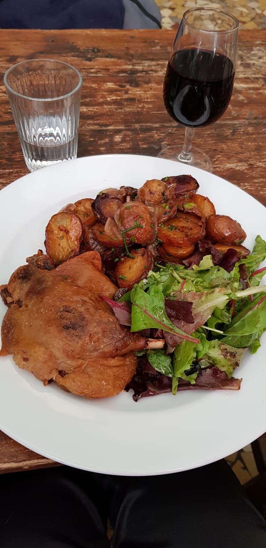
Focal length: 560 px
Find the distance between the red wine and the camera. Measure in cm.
53 centimeters.
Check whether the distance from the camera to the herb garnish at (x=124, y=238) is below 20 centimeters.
Nope.
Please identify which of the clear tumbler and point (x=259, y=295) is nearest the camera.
Point (x=259, y=295).
